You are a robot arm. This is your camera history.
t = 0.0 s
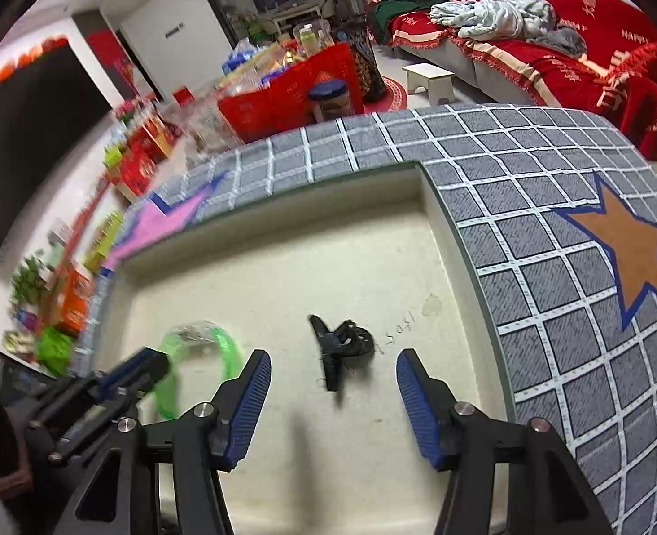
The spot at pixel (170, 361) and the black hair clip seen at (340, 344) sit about 132 mm from each other.
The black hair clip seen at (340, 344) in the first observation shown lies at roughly 135 mm from the camera.
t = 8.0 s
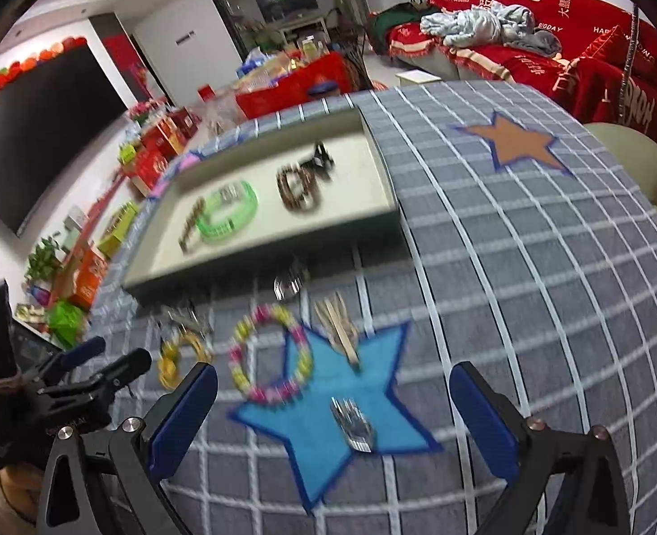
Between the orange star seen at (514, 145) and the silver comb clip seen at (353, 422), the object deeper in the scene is the orange star.
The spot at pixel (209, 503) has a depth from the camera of 126 mm.
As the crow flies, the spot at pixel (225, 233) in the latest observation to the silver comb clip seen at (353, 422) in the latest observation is 220 mm.
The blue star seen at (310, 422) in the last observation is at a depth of 150 mm.
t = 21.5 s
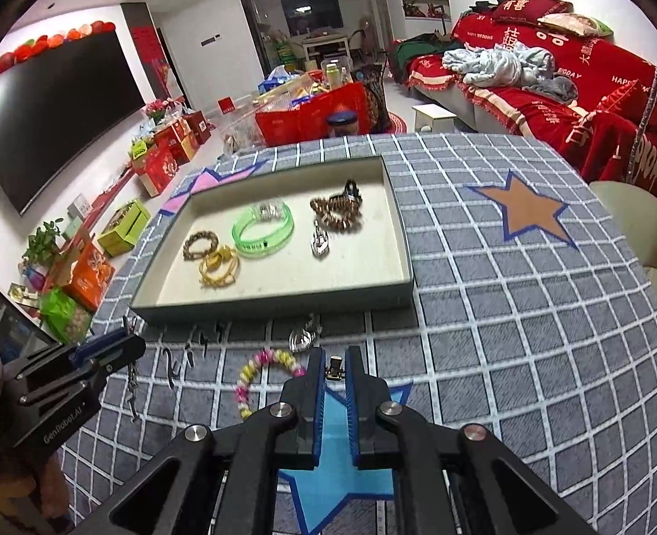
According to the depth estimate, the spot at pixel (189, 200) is 380 mm from the camera.
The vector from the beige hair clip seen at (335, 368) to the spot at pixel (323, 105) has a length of 800 mm.
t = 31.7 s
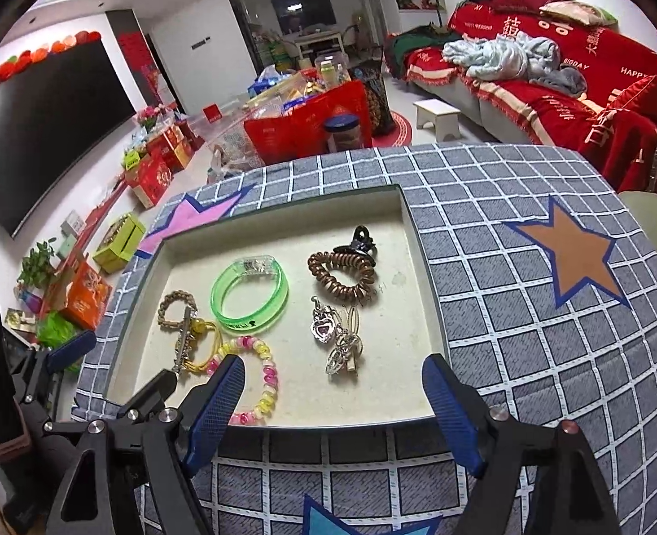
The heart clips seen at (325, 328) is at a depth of 205 mm.
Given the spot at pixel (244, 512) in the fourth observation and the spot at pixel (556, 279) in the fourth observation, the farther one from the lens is the spot at pixel (556, 279) in the fourth observation.
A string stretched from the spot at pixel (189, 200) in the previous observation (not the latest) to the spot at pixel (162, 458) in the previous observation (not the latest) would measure 404 mm.
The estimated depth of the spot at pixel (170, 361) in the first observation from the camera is 173 mm.
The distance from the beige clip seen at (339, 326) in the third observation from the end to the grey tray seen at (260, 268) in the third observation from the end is 90 mm.
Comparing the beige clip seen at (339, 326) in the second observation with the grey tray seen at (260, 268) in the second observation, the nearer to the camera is the beige clip.
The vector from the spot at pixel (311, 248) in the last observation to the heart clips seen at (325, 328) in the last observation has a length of 94 mm.
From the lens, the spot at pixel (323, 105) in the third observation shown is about 723 mm away.
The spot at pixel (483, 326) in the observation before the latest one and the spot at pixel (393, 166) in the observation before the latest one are 269 mm apart.
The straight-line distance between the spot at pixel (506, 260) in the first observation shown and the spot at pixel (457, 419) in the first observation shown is 126 mm.
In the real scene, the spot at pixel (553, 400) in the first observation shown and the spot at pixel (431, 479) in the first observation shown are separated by 79 mm, point to point.
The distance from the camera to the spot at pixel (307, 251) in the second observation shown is 214 mm.
